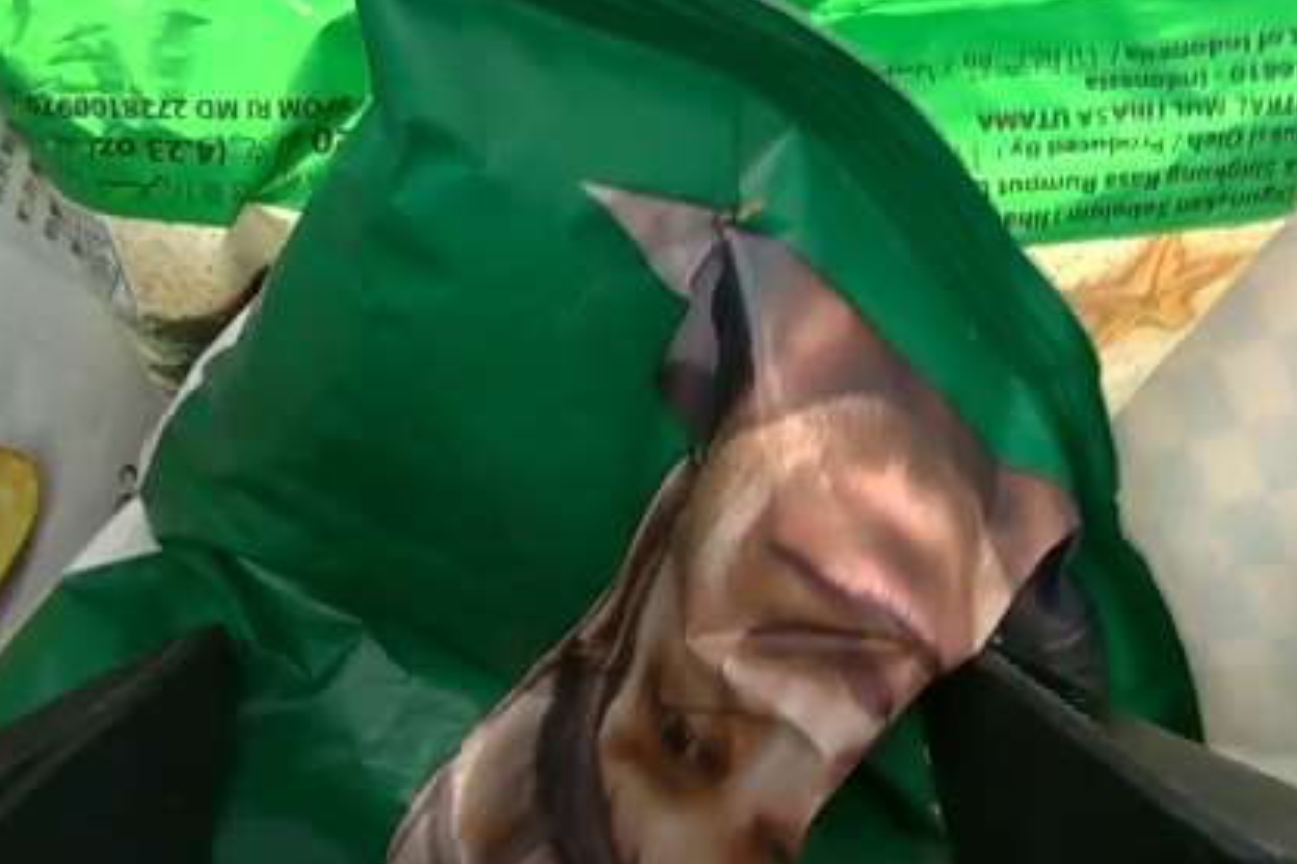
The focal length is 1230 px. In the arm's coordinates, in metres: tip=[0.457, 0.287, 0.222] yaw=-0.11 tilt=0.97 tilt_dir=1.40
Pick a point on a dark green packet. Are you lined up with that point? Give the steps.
Dark green packet: at (469, 428)
Where the gripper would land, going straight down: (574, 656)
Gap right in the image ≈ -0.013 m
Gap up in the image ≈ 0.025 m
Image right, in the arm's axes = (cos(yaw), sin(yaw)) = (cos(-0.11), sin(-0.11)) = (0.994, -0.110)
Image up, in the arm's axes = (-sin(yaw), cos(yaw)) = (0.110, 0.994)
Move = gap right · image right + gap up · image up = -0.013 · (0.994, -0.110) + 0.025 · (0.110, 0.994) = (-0.010, 0.026) m
Goal = tip + move = (0.457, 0.287) + (-0.010, 0.026) = (0.447, 0.313) m
Length of the move = √((-0.010)² + 0.026²) = 0.028 m
Lined up (within 0.02 m)? 0.028 ≥ 0.02, so no
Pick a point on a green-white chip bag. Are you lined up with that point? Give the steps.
Green-white chip bag: at (188, 23)
Where the gripper would land, going straight down: (574, 656)
Gap right in the image ≈ -0.045 m
Gap up in the image ≈ 0.070 m
Image right, in the arm's axes = (cos(yaw), sin(yaw)) = (cos(-0.11), sin(-0.11)) = (0.994, -0.110)
Image up, in the arm's axes = (-sin(yaw), cos(yaw)) = (0.110, 0.994)
Move = gap right · image right + gap up · image up = -0.045 · (0.994, -0.110) + 0.070 · (0.110, 0.994) = (-0.037, 0.075) m
Goal = tip + move = (0.457, 0.287) + (-0.037, 0.075) = (0.420, 0.362) m
Length of the move = √((-0.037)² + 0.075²) = 0.084 m
Lined up (within 0.02 m)? 0.084 ≥ 0.02, so no
